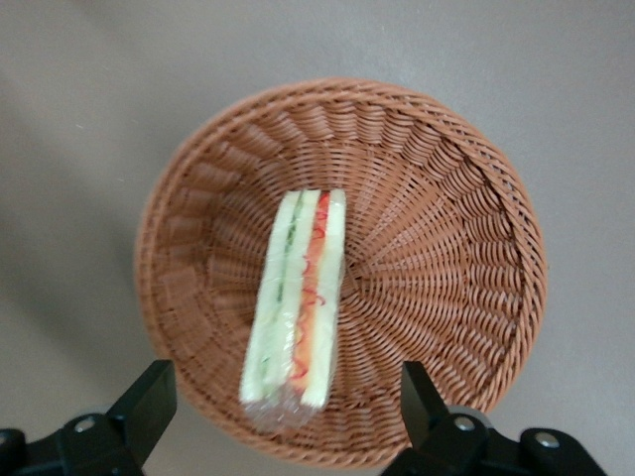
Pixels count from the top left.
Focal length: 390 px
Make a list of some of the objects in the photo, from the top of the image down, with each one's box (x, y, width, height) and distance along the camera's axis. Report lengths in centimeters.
- brown wicker basket: [136, 78, 410, 390], 30.5 cm
- wrapped sandwich: [240, 189, 105, 241], 22.1 cm

